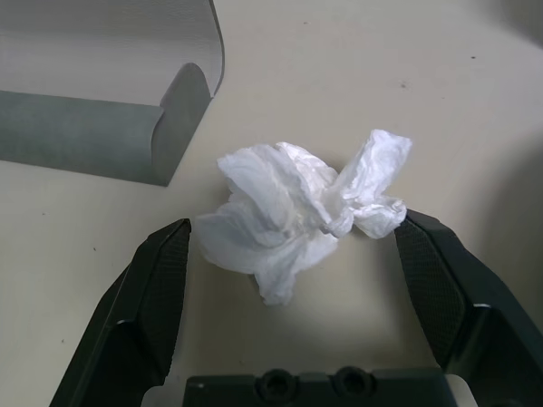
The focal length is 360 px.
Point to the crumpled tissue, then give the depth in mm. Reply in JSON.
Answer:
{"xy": [300, 214], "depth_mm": 115}

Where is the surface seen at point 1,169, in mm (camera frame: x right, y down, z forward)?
(-122, -16, 157)

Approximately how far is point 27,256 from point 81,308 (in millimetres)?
34

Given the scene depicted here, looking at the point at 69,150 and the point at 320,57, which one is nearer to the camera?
the point at 69,150

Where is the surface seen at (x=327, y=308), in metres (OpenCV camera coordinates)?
(0.019, 0.036, 0.121)

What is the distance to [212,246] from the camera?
0.116 m

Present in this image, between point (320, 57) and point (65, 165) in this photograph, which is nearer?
point (65, 165)

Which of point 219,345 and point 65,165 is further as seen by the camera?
point 65,165

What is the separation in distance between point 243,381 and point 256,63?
0.588 feet

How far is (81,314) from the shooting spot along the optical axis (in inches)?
4.68

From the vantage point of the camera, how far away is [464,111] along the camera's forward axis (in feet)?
0.567

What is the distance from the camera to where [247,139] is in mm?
168

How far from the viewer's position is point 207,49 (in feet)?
0.626

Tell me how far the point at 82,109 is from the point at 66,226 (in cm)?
4.7

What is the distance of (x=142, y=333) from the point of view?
0.079 m

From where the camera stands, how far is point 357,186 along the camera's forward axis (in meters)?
0.115

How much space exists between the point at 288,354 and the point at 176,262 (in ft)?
0.150

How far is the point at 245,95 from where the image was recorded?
0.187m
